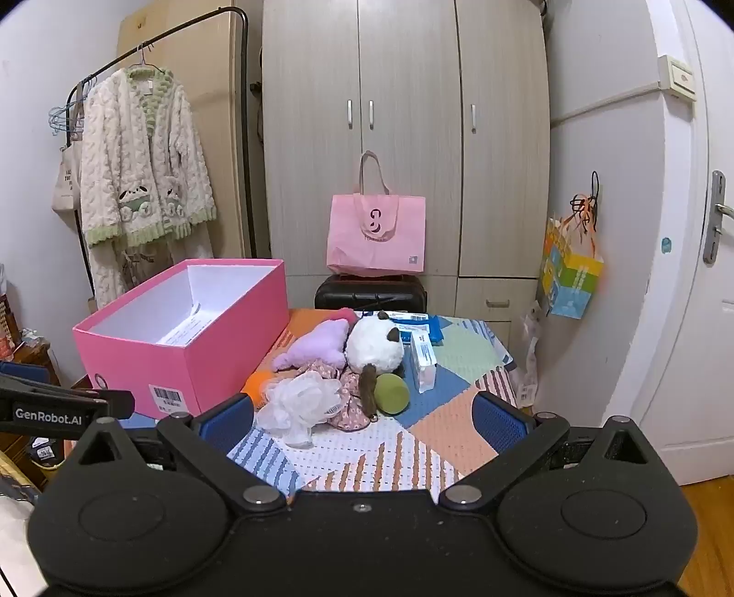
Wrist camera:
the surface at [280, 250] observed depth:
125.1 centimetres
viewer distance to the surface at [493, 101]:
96.6 centimetres
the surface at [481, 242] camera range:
119.5 centimetres
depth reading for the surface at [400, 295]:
107.3 centimetres
